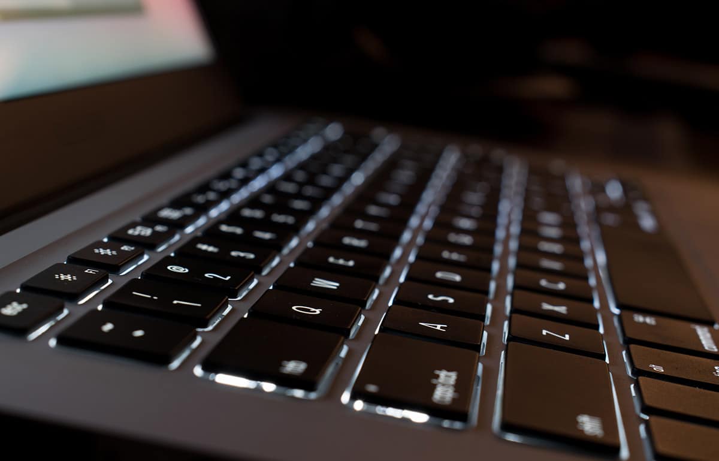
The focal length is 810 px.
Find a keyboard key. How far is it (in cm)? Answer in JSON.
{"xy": [275, 353], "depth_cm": 9.7}
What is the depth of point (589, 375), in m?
0.10
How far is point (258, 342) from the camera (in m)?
0.10
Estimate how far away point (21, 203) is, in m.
0.13
